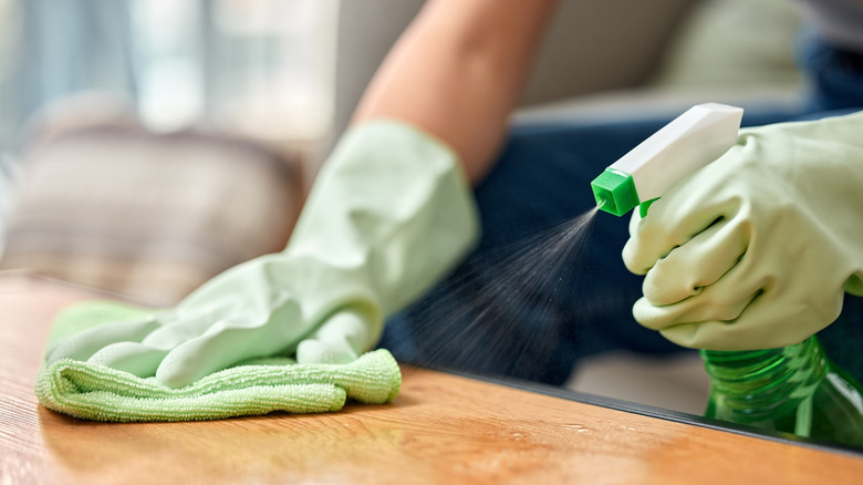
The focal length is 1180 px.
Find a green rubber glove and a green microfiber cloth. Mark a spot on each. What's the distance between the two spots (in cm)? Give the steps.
Green rubber glove: at (318, 274), depth ~ 71.0 cm
Green microfiber cloth: at (211, 389), depth ~ 58.3 cm
Offset across the image ~ 6.7 cm
Depth offset = 71.0 - 58.3 = 12.7 cm
Distance = sqrt(offset across the image**2 + depth offset**2) = sqrt(6.7**2 + 12.7**2) = 14.4 cm
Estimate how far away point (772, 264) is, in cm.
56.1
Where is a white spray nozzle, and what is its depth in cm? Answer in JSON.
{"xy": [667, 157], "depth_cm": 55.1}
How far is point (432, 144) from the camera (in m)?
0.85
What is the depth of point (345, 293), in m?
0.70
